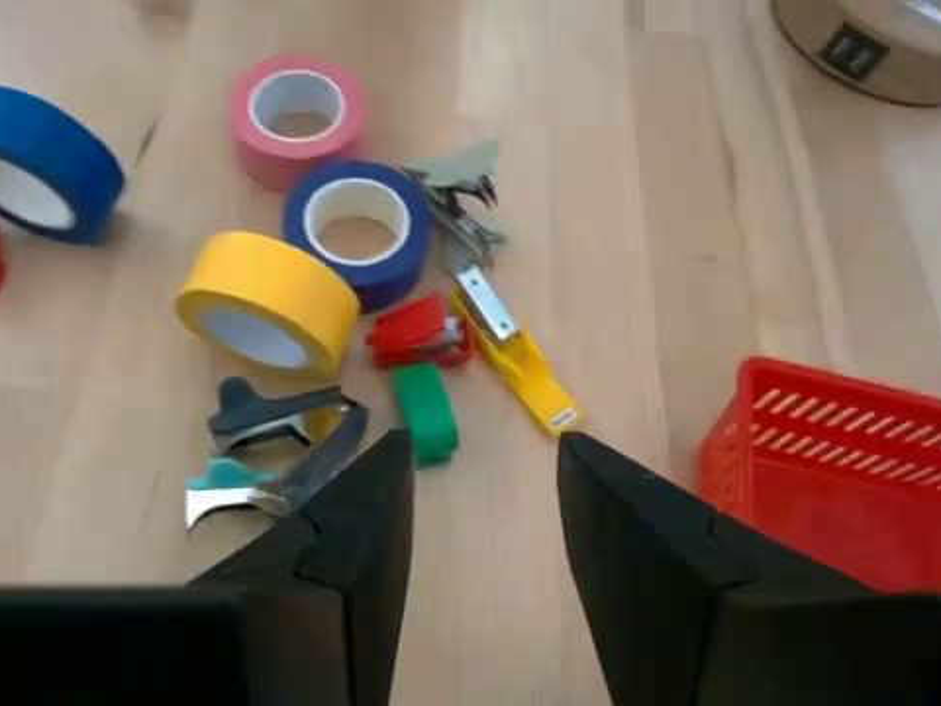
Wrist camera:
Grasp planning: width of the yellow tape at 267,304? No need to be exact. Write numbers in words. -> Six centimetres
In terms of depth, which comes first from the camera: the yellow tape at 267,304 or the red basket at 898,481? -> The yellow tape
